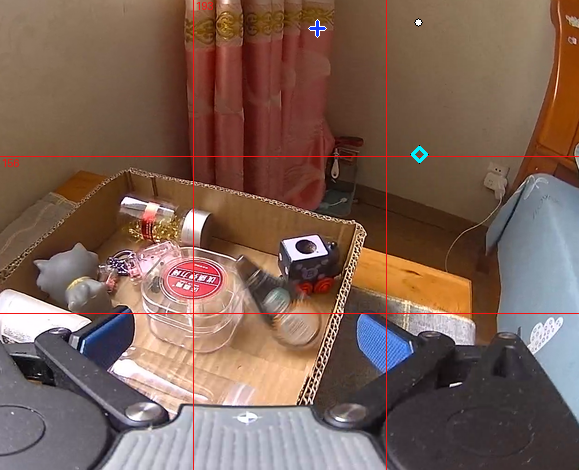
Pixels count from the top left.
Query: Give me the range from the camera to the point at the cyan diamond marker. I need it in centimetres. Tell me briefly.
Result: About 121.8 cm from the camera.
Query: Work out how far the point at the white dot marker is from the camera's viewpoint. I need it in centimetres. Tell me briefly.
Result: Estimated at 93.6 cm.
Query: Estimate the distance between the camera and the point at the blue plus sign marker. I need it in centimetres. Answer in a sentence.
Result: I'd say 79.8 cm.
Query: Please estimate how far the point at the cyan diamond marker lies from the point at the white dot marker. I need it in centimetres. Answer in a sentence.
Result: It comes to 48.6 cm.
